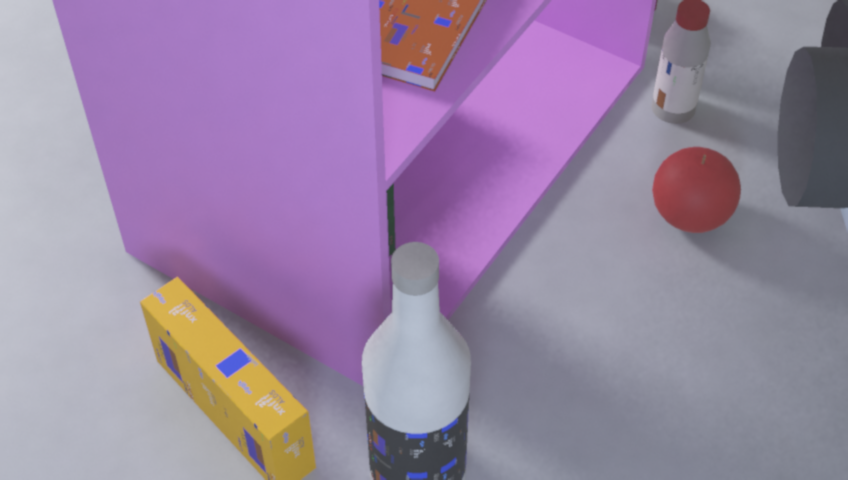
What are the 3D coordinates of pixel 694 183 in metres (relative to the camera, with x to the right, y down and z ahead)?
(0.240, -0.050, 1.188)

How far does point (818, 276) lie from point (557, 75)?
33.0cm

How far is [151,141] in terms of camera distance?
3.451 feet

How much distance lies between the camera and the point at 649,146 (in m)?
1.307

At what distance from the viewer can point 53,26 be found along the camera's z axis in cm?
141.3

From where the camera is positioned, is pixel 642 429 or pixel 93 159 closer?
pixel 642 429

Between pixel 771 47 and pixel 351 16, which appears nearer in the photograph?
pixel 351 16

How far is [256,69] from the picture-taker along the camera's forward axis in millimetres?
897

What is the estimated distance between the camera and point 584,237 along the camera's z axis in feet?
4.062

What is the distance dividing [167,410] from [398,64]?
368 mm

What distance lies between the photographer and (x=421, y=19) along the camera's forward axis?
100.1 cm

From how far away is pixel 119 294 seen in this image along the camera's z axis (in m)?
1.199

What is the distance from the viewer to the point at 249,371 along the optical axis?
1042 mm

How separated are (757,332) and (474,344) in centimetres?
24.8

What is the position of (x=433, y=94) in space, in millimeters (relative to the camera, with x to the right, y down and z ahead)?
(7, -106, 972)

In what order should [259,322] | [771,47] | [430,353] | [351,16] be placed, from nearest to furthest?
[351,16] → [430,353] → [259,322] → [771,47]

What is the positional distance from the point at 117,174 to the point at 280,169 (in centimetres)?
22.1
